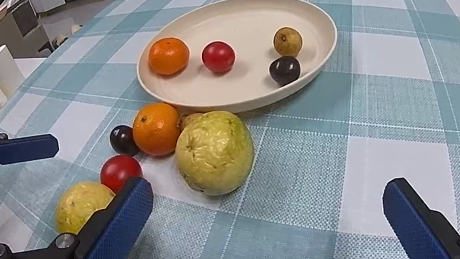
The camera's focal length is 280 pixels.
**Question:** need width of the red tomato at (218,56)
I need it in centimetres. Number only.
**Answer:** 3.2

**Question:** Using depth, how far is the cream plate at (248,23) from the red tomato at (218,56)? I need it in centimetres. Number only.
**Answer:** 10.4

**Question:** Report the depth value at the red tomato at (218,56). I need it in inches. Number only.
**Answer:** 10.4

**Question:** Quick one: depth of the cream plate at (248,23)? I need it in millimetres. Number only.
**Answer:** 347

